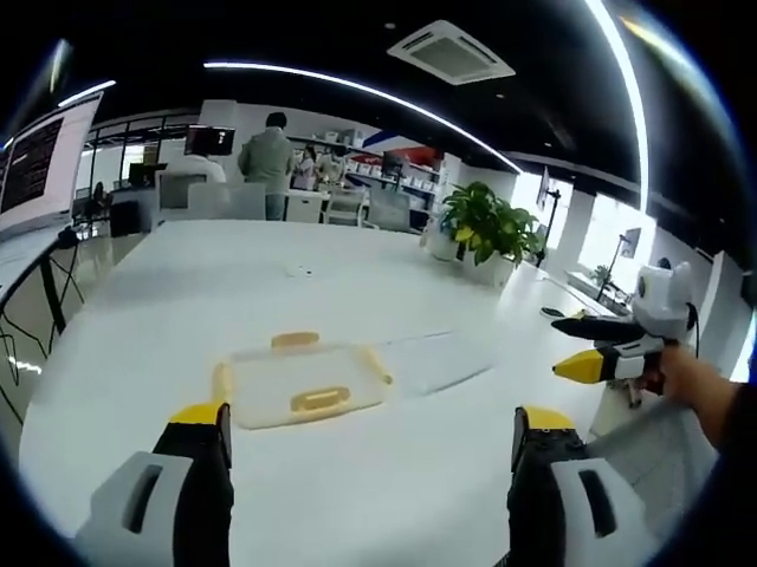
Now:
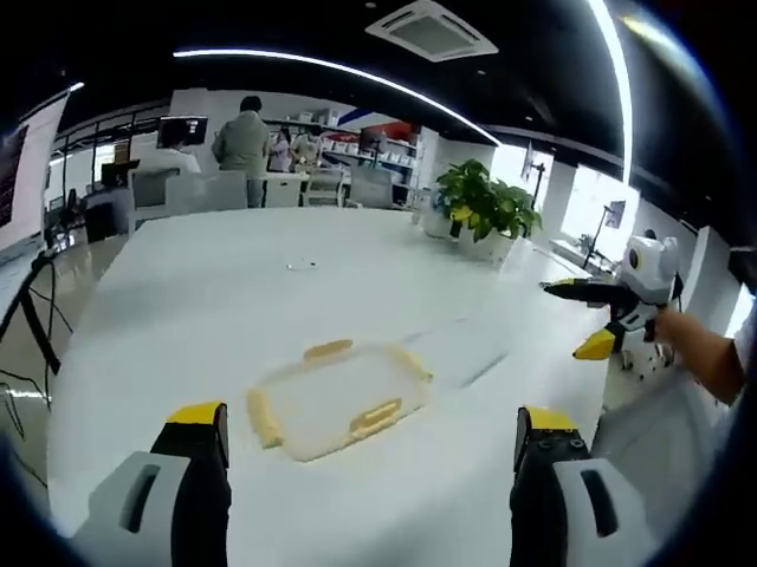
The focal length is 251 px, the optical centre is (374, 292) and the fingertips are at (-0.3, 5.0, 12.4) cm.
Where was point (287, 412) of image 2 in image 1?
[245, 386]
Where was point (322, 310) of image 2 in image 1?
[306, 310]
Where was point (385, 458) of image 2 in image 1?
[323, 442]
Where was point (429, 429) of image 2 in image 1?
[378, 425]
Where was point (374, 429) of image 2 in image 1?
[319, 414]
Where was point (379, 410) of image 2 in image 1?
[320, 394]
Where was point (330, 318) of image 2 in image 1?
[311, 317]
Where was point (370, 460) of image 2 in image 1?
[309, 440]
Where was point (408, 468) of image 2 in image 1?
[345, 456]
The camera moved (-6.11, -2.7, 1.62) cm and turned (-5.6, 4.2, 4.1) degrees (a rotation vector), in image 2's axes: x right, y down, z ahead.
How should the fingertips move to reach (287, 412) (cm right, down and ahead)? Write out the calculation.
Same point in image 1: (245, 386)
Lens distortion: too large to triangulate
Depth by eye ~ 21.3 cm
Right of the camera ~ -8.4 cm
Down from the camera ~ 11.6 cm
Offset = (right, down, depth) - fingertips = (-8.4, 11.6, 21.3) - (-0.3, 5.0, 12.4) = (-8.1, 6.6, 8.9) cm
Between the fingers? no
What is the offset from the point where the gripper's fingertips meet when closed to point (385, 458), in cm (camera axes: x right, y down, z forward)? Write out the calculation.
Same point in image 1: (323, 442)
Lens distortion: too large to triangulate
Depth by eye ~ 18.8 cm
Right of the camera ~ 0.9 cm
Down from the camera ~ 14.8 cm
Offset = (right, down, depth) - fingertips = (0.9, 14.8, 18.8) - (-0.3, 5.0, 12.4) = (1.2, 9.8, 6.4) cm
Between the fingers? no
